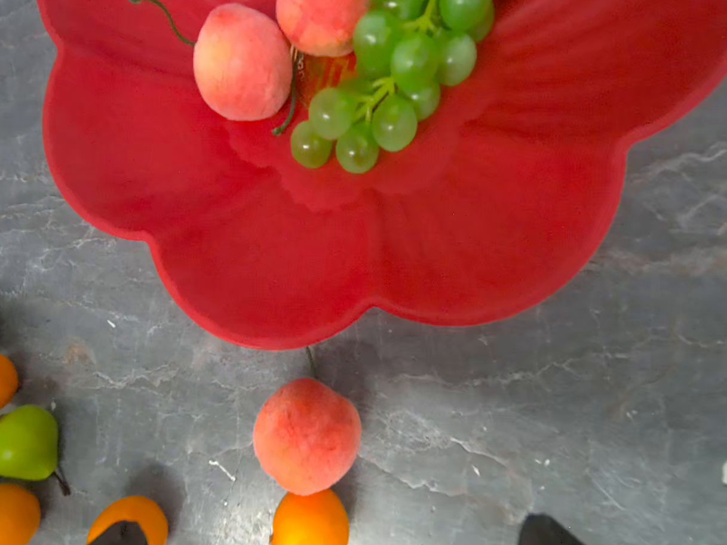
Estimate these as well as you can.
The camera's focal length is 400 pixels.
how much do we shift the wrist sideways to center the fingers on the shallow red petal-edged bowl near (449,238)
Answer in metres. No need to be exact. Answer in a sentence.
The horizontal offset in the image from the tool tip to the shallow red petal-edged bowl near (449,238) is 0.04 metres to the right.
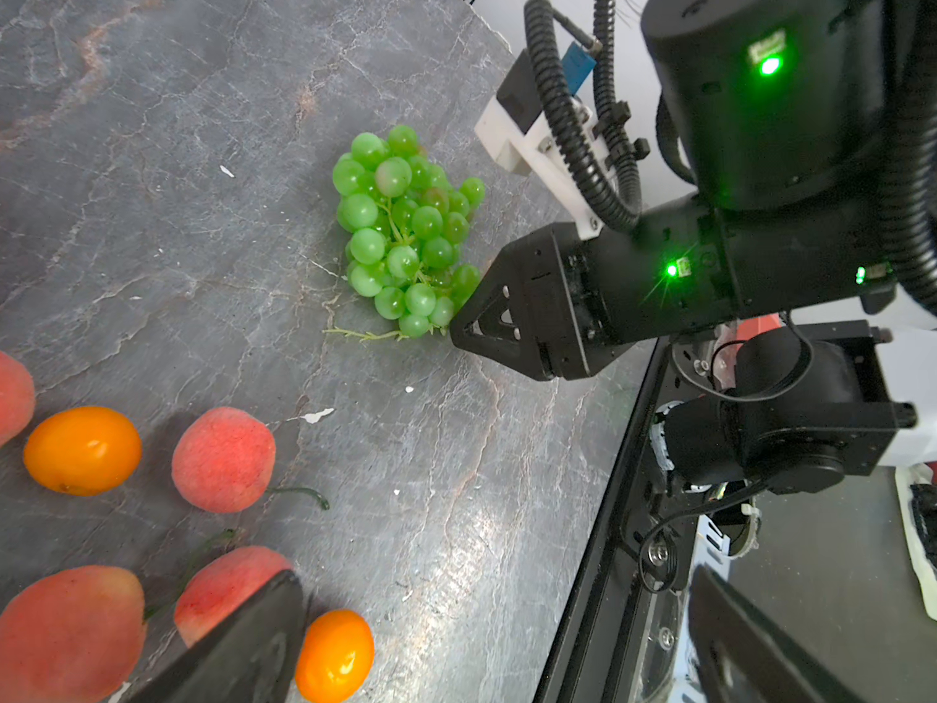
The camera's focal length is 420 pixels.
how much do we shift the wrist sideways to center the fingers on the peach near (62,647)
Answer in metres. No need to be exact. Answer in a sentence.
The horizontal offset in the image from the tool tip to the peach near (62,647) is 0.14 metres to the left.
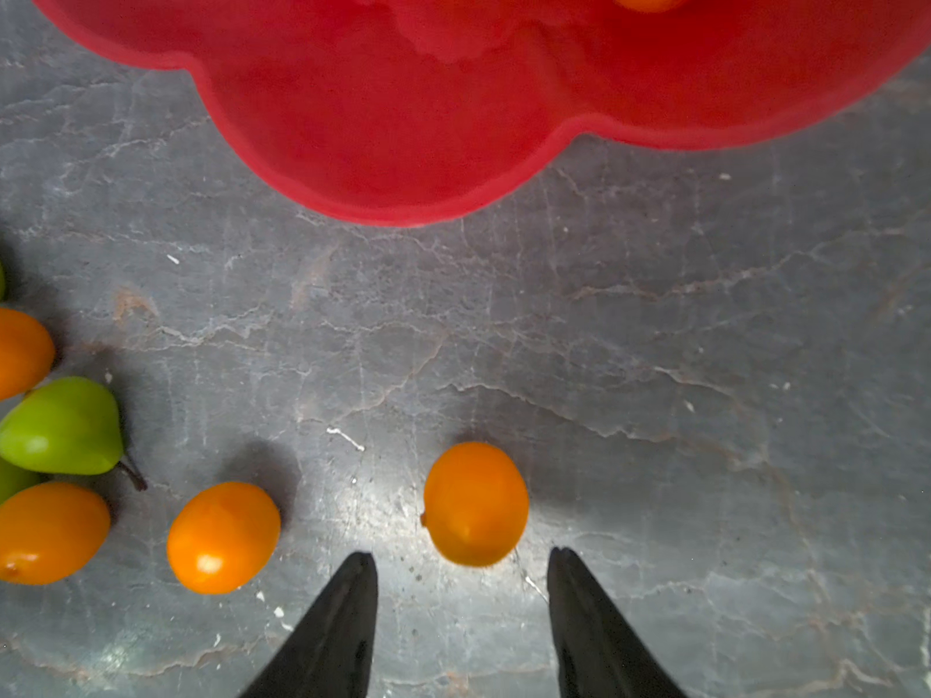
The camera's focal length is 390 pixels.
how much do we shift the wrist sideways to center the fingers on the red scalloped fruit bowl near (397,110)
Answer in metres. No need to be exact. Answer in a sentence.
The horizontal offset in the image from the tool tip to the red scalloped fruit bowl near (397,110) is 0.02 metres to the left.
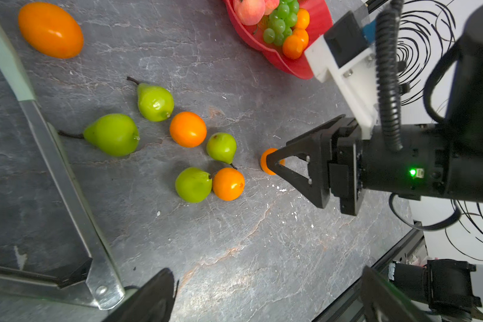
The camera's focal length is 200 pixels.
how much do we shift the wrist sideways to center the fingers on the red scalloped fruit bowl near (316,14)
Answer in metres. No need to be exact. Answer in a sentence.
The horizontal offset in the image from the tool tip to the red scalloped fruit bowl near (316,14) is 0.09 metres to the right.
